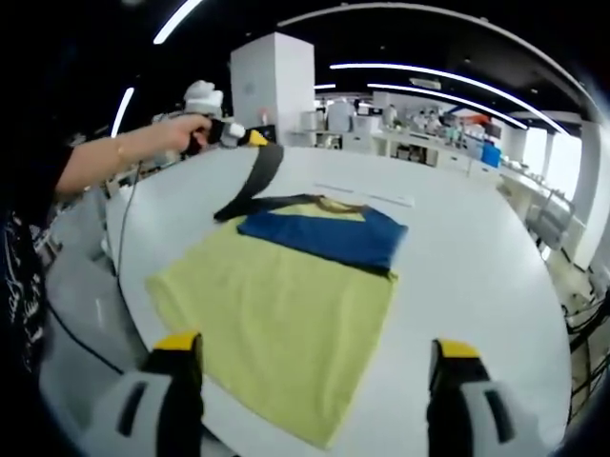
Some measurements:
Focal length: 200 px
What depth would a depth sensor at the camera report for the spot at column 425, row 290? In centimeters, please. 24.4
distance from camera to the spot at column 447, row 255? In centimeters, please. 30.6
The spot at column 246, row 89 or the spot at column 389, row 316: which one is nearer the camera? spot at column 389, row 316
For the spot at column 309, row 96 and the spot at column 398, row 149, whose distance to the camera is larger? spot at column 398, row 149
